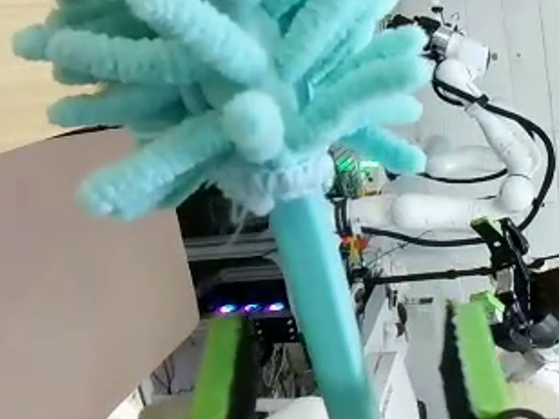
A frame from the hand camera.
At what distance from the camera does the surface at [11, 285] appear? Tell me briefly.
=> That's 69 centimeters.
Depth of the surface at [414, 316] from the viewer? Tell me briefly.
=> Estimated at 313 centimeters.
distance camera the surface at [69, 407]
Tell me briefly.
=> About 76 centimeters from the camera.
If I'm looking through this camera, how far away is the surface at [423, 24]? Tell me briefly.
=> Its depth is about 185 centimeters.
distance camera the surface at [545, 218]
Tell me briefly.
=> 333 centimeters or so.
